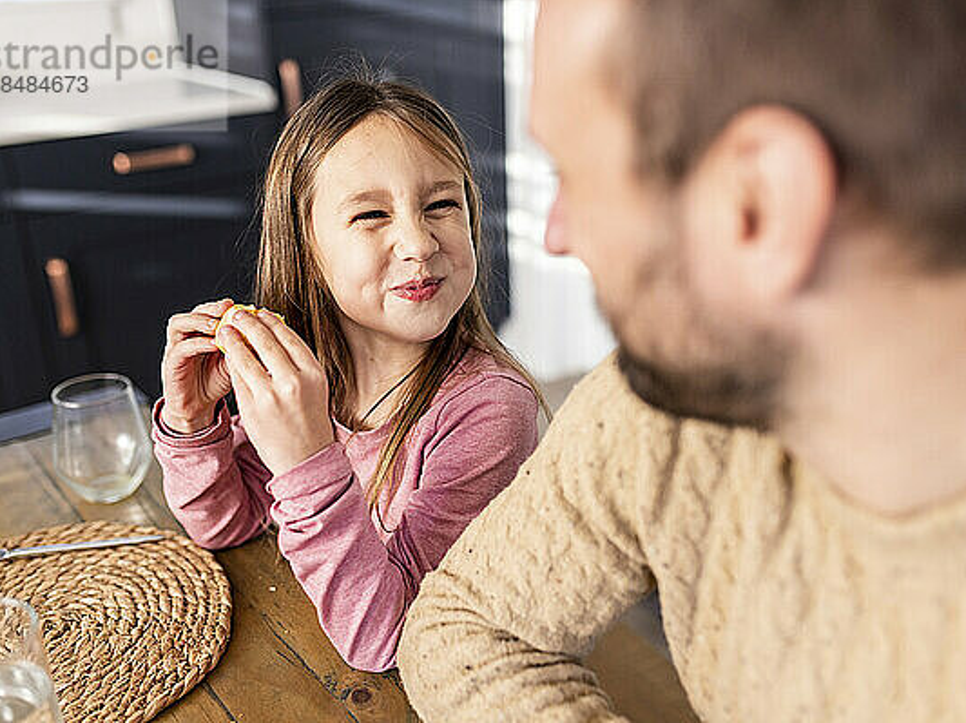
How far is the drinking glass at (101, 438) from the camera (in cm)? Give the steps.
Edges: (101, 373), (101, 504)
Physical size ≈ 14.3 cm
Size in pixels = 504 - 373 = 131 px
Focal length ≈ 1090 px
Depth = focal length × physical size / size in pixels = 1090 × 14.3 / 131 = 119.0 cm
